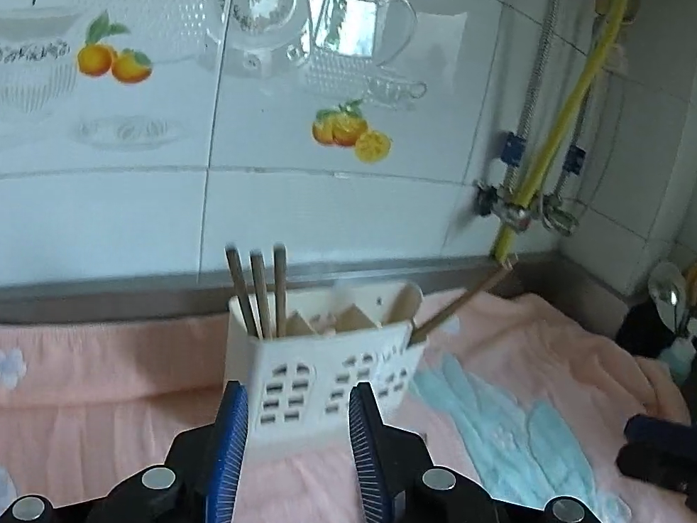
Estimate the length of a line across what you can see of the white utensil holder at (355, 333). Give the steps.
Actual size ≈ 13.3 cm
Opposite edges: (318, 289), (334, 428)
Size in the image = √((334 - 318)² + (428 - 289)²) = 140 px
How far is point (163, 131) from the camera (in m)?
0.354
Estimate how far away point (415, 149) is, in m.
0.476
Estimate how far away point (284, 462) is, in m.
0.385
